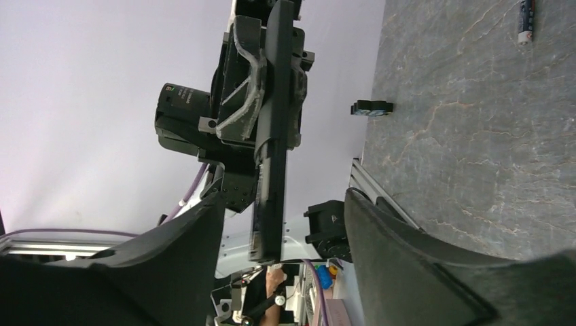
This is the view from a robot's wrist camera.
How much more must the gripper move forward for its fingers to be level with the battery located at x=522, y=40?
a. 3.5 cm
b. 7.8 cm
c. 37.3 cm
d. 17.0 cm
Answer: d
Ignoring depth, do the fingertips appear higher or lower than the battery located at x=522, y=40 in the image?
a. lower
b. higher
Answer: a
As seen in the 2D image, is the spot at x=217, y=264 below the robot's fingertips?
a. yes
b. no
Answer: a
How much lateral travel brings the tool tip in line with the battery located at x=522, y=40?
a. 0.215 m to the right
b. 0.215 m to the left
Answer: a
